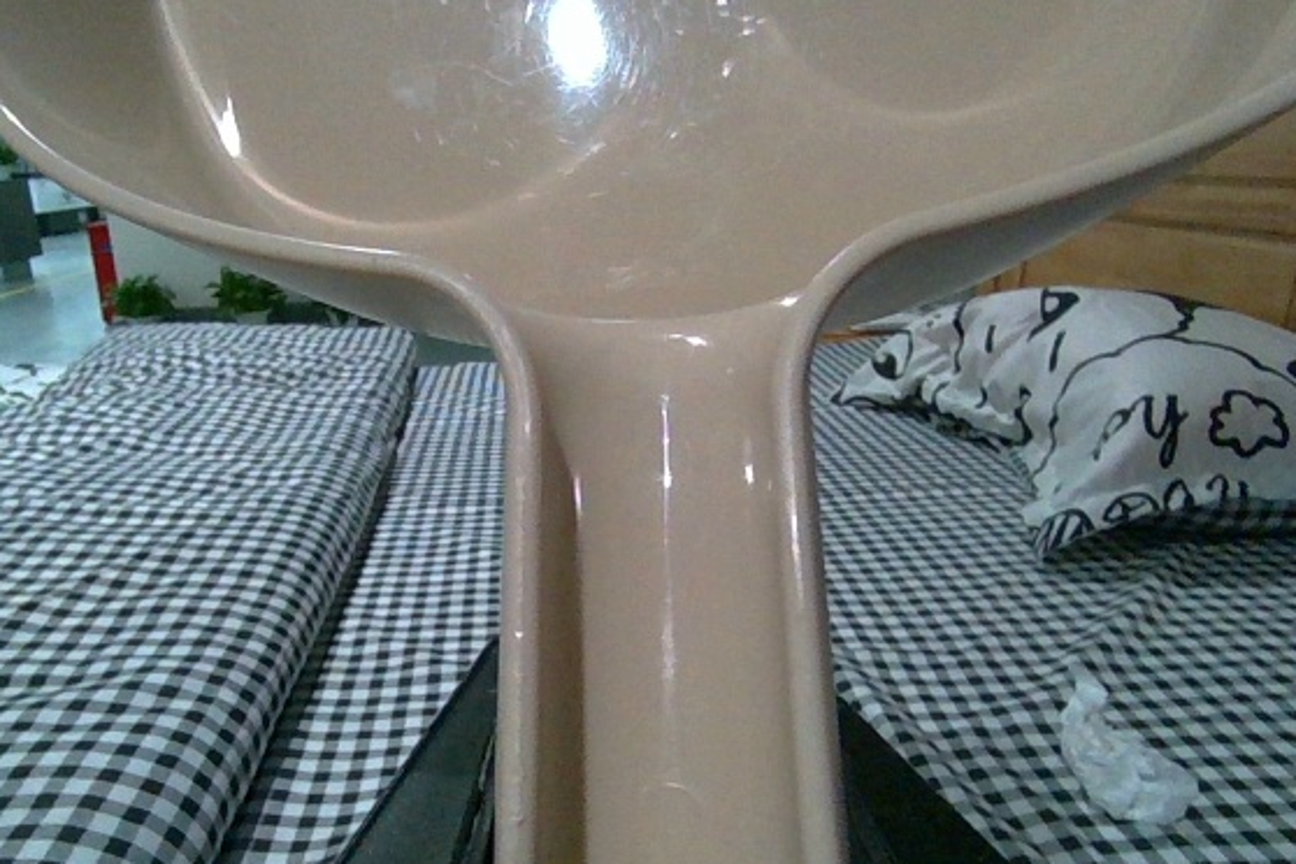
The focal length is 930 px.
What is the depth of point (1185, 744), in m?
0.58
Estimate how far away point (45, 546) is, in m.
0.73
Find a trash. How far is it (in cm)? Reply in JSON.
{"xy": [1129, 779], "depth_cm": 55.2}
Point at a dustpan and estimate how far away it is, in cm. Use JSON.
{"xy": [635, 147], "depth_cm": 15.9}
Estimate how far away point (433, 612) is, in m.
0.78
